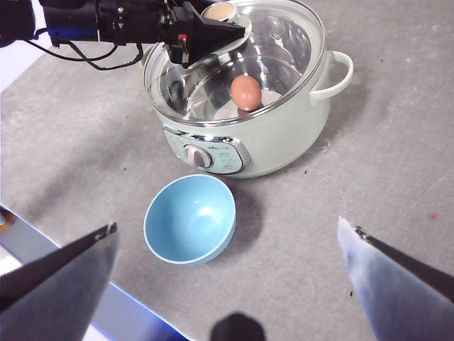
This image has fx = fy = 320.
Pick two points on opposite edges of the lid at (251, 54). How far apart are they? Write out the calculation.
Actual size ≈ 23.0 cm
Endpoints: (157, 110), (317, 16)
Size in pixels = √((317 − 157)² + (110 − 16)²) = 186 px
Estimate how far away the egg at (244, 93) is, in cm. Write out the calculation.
Actual size ≈ 4.3 cm
Endpoints: (230, 93), (261, 93)
Size in pixels = 261 − 230 = 31 px
Distance = focal length × actual size ÷ size in pixels = 320 × 4.3 ÷ 31 = 44.4 cm
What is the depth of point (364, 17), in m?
0.583
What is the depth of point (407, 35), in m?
0.533
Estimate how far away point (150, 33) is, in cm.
35.3
